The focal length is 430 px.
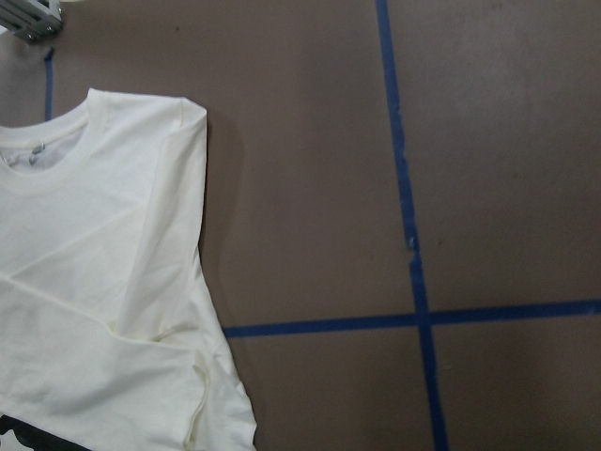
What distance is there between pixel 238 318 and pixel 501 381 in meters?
0.215

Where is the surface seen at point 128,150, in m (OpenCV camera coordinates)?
(-0.184, -0.078, 0.460)

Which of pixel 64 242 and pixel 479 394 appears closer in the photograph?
pixel 479 394

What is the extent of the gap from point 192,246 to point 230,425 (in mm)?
161

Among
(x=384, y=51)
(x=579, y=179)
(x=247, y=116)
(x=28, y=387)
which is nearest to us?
(x=579, y=179)

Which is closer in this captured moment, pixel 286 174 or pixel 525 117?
pixel 525 117

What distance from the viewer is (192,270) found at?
407 mm

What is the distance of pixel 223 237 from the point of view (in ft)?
1.328

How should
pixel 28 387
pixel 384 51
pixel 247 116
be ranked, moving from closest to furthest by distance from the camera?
pixel 384 51 → pixel 247 116 → pixel 28 387

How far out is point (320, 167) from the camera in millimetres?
380

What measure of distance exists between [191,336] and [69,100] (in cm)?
31.7

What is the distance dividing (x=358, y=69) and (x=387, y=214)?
13.3cm

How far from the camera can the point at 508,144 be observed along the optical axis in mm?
329

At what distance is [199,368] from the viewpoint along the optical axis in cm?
38.8

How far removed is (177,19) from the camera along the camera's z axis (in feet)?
1.520

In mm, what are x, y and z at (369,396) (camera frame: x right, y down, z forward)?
(53, 134, 338)

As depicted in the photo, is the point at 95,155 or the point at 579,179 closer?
the point at 579,179

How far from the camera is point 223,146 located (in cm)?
42.0

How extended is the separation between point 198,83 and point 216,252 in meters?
0.175

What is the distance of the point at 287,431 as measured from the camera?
35.6cm

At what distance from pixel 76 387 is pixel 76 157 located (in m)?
0.245

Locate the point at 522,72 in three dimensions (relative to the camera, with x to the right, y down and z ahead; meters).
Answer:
(0.170, -0.116, 0.333)

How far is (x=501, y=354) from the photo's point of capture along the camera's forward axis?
310 mm
